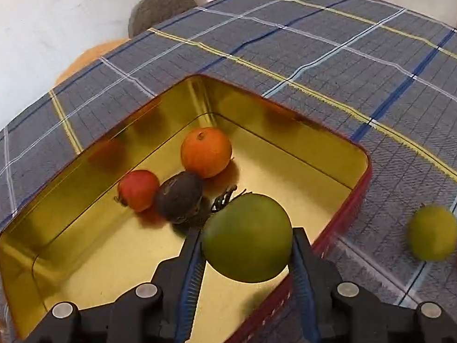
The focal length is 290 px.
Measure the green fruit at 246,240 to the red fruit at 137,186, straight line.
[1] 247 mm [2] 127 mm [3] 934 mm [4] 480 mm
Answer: [2]
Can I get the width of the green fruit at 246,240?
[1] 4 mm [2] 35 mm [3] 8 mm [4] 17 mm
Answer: [2]
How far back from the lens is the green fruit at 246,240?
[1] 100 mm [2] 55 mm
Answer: [1]
